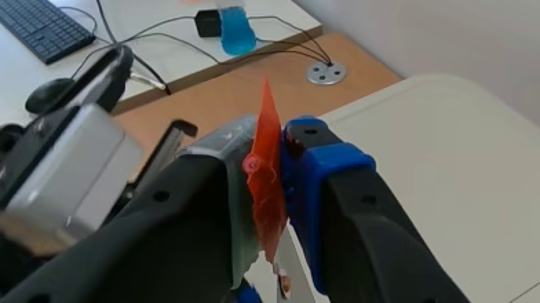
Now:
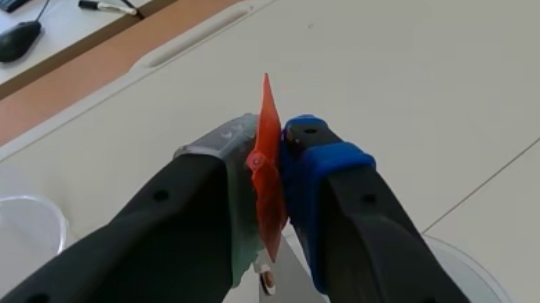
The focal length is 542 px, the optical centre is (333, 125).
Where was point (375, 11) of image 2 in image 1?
[384, 163]
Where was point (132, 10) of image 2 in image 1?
[162, 85]
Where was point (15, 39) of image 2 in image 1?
[51, 94]
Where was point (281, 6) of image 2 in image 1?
hidden
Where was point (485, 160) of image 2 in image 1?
out of view
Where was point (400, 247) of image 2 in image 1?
on the gripper
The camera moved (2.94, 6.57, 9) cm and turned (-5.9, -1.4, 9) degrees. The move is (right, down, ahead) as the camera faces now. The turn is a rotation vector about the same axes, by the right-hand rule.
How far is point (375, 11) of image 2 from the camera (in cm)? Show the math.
In image 1: (384, 163)
Lens distortion: small
Without the rotation = (384, 163) rotated by (5.9, 1.4, -9) degrees = (398, 98)
Disparity in y = 98 - 11 = 87 px
Pixels from centre = 98 - 125 = -27 px
Depth = (focal length × move down - pixels from centre × move ahead) / disparity = (542 × 6.57 - (-27) × 9) / 87 = (3560.94 - (-243)) / 87 = 3803.94 / 87 = 43.7 cm
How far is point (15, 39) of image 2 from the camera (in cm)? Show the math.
In image 1: (51, 94)
Lens distortion: small
Without the rotation = (51, 94) rotated by (5.9, 1.4, -9) degrees = (60, 82)
Disparity in x = 60 - 15 = 45 px
Pixels from centre = 60 - 333 = -273 px
Depth = (focal length × move right - pixels from centre × move ahead) / disparity = (542 × 2.94 - (-273) × 9) / 45 = (1593.48 - (-2457)) / 45 = 4050.48 / 45 = 90.0 cm
